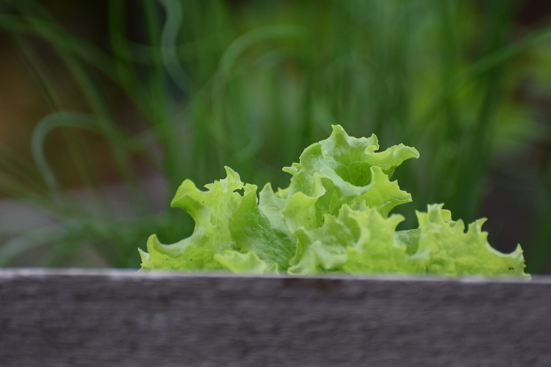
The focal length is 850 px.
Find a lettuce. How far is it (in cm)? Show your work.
Location: (326, 221)
Endpoints: (153, 235), (519, 246)
Size in the image = √((519 − 153)² + (246 − 235)²) = 366 px
Actual size ≈ 19.0 cm
Distance = focal length × actual size / size in the image = 850 × 19.0 / 366 = 44.1 cm
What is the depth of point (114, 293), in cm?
40.4
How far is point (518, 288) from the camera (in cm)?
39.5
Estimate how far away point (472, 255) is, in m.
0.422
